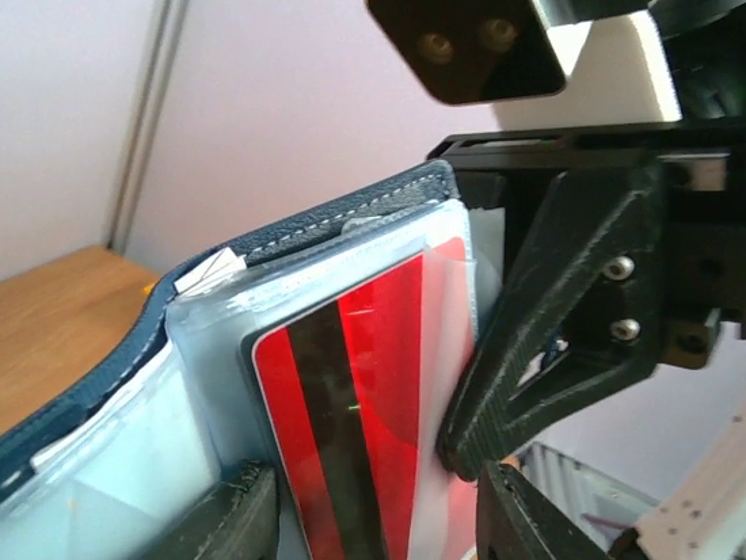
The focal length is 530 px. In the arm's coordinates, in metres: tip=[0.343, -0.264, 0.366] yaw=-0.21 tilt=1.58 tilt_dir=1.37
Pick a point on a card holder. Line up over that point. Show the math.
Card holder: pixel (29, 545)
Spot straight below the gripper: (350, 538)
Offset right in the picture ~ -0.046 m
Offset up in the picture ~ -0.026 m
Picture right, in the arm's axes = (cos(yaw), sin(yaw)) = (cos(-0.21), sin(-0.21)) = (0.978, -0.208)
Picture up, in the arm's axes = (-sin(yaw), cos(yaw)) = (0.208, 0.978)
Move = offset right * picture right + offset up * picture up = -0.046 * (0.978, -0.208) + (-0.026) * (0.208, 0.978) = (-0.050, -0.016) m
New position = tip + move = (0.343, -0.264) + (-0.050, -0.016) = (0.293, -0.280) m
Distance to move = sqrt((-0.050)**2 + (-0.016)**2) = 0.052 m
Already lined up (within 0.02 m)? 0.052 >= 0.02, so no
